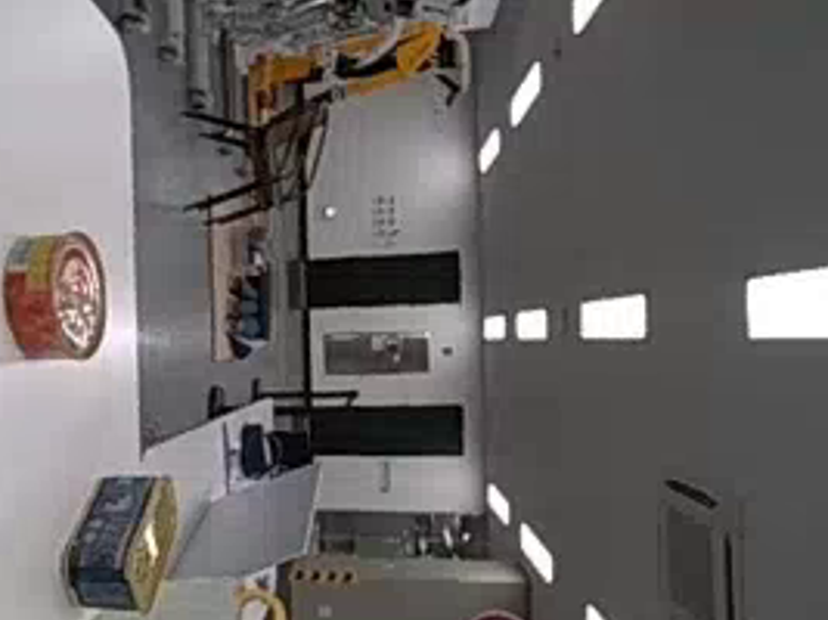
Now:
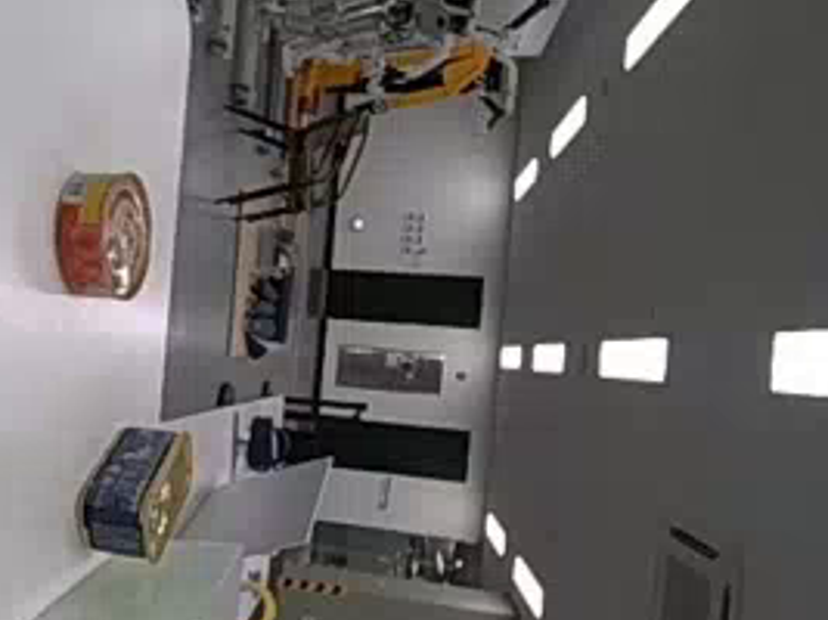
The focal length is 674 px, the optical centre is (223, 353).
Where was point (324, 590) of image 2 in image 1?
[336, 578]
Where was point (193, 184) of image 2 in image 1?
[159, 195]
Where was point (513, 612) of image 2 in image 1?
[524, 579]
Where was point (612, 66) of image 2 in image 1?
[561, 31]
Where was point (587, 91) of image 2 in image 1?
[540, 57]
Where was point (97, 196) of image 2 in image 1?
[42, 263]
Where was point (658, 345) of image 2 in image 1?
[637, 302]
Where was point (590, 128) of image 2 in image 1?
[547, 94]
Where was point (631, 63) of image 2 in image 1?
[580, 26]
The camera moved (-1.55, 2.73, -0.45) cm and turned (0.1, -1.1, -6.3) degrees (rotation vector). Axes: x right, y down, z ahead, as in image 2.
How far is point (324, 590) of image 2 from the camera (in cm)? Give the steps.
Match in image 1: (336, 578)
Lens distortion: small
With the camera's turn undone = (336, 578) rotated by (-0.1, 1.1, 6.3) degrees = (324, 592)
Parallax in y = 592 − 590 = 2 px, too small to triangulate
Depth ≈ 803.5 cm
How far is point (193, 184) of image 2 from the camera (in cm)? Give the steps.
Match in image 1: (159, 195)
Lens distortion: small
With the camera's turn undone = (159, 195) rotated by (-0.1, 1.1, 6.3) degrees = (190, 191)
Parallax in y = 191 − 184 = 7 px, too small to triangulate
Depth ≈ 381.2 cm
